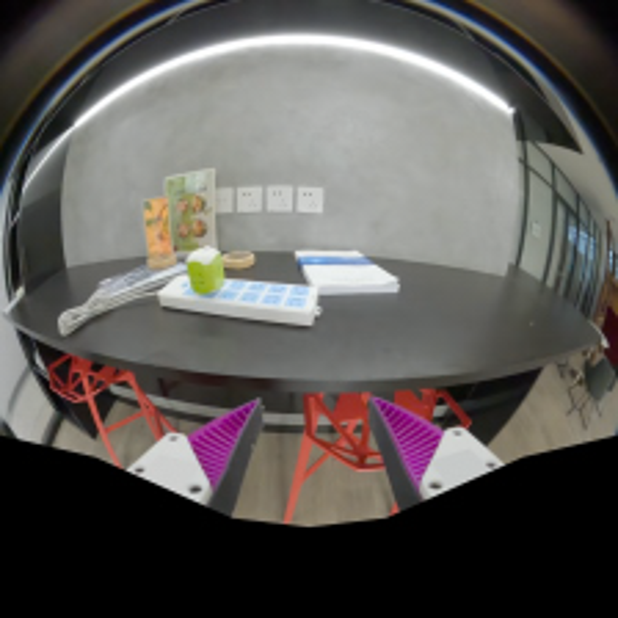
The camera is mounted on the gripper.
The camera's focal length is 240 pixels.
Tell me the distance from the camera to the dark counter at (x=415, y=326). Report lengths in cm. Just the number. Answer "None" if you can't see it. 42.0
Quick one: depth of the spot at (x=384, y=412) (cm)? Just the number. 13.4
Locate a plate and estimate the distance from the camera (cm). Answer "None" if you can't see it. None
